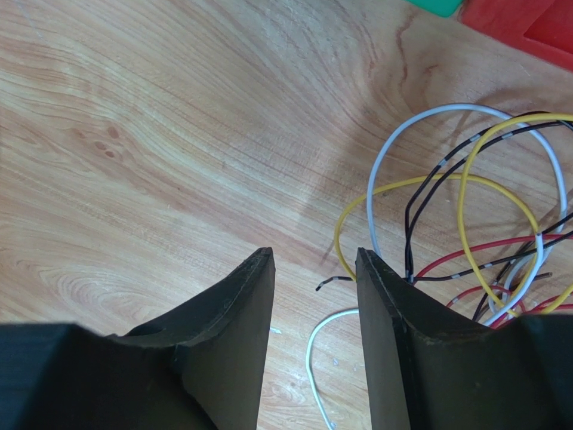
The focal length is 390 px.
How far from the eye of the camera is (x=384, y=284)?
100 millimetres

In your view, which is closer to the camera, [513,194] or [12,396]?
[12,396]

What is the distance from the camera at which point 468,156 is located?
136mm

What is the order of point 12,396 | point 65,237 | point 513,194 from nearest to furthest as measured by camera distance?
point 12,396, point 513,194, point 65,237

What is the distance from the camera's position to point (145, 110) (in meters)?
0.168

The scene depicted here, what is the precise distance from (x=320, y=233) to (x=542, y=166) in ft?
0.302

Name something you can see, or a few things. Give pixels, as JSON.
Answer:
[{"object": "cables", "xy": [527, 207]}, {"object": "white wire", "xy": [309, 353]}]

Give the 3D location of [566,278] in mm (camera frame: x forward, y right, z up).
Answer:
(151, 117, -26)

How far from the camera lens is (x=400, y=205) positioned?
0.514 ft

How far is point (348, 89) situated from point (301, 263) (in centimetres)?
8.3

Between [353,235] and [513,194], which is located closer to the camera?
[513,194]

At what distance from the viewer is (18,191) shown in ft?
0.692

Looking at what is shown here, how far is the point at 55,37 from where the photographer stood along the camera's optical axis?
0.537ft

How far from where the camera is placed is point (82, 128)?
0.181m

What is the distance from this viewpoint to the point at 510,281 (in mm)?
157

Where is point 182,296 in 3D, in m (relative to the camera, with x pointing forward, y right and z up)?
(0.216, -0.057, -0.045)

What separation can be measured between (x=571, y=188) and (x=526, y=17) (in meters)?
0.079

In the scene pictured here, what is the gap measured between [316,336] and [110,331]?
0.437 ft
